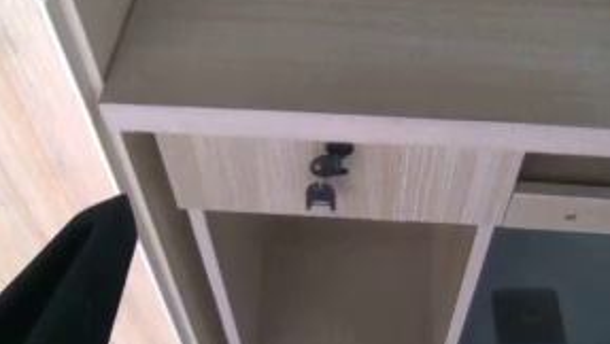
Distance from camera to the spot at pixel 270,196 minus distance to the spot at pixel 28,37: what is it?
0.111 meters
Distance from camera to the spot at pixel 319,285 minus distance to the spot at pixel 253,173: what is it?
0.506 meters
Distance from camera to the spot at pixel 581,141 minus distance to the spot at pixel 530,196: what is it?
-0.071 meters
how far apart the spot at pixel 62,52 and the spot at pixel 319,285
0.662 meters
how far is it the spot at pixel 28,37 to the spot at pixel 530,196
0.377 meters
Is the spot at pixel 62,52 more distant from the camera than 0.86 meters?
no
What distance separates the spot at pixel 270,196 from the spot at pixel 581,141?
0.238 meters
